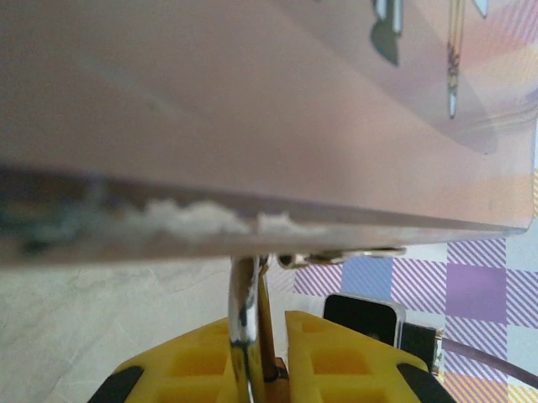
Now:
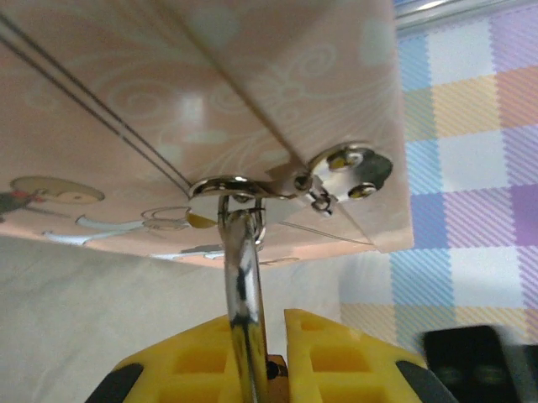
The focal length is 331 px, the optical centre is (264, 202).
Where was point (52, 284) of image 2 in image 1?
[96, 285]
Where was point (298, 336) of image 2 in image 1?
on the gripper
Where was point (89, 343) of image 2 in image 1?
[107, 333]
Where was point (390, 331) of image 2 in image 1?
hidden
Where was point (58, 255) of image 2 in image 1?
[103, 265]
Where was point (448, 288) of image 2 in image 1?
hidden
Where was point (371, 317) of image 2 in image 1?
hidden
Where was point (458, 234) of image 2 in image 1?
[400, 296]
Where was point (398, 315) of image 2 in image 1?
hidden
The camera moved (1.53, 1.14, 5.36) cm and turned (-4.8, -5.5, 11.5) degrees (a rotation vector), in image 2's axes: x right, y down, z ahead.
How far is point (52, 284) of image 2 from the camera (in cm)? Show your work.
Match in image 1: (96, 285)
Lens distortion: small
With the camera's turn undone = (96, 285) rotated by (4.8, 5.5, -11.5) degrees = (153, 280)
Shift in x = 153 - 52 = 101 px
Pixels from centre = 153 - 264 = -111 px
Depth = (focal length · move right - pixels from centre · move ahead) / shift = (331 · 1.53 - (-111) · 5.36) / 101 = (506.43 - (-594.96)) / 101 = 1101.39 / 101 = 10.9 cm
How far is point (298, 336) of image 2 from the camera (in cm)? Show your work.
Match in image 1: it moves with the camera, so can't triangulate
Estimated depth ≈ 7.3 cm
